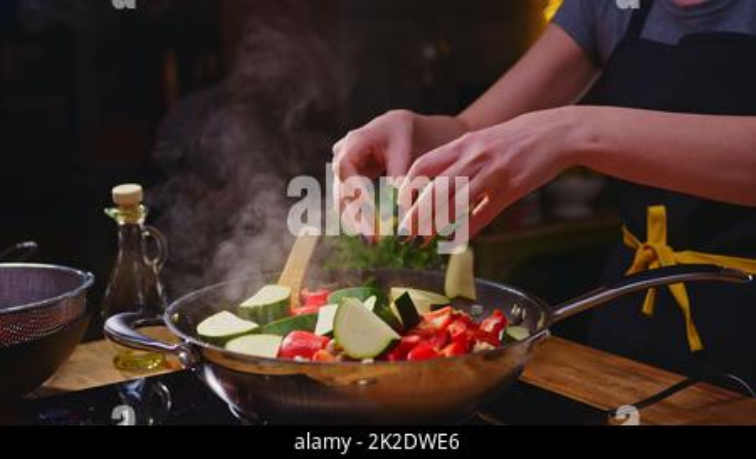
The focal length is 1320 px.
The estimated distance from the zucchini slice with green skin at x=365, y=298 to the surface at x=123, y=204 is 0.3 m.
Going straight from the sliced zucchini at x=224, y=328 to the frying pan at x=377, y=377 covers 0.2 m.
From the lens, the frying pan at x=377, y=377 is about 1.0 m away.
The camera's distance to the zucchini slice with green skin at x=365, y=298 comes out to 1.2 m.
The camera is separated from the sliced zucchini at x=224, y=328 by 1.2 m.
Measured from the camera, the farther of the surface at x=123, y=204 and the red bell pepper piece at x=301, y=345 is the surface at x=123, y=204.
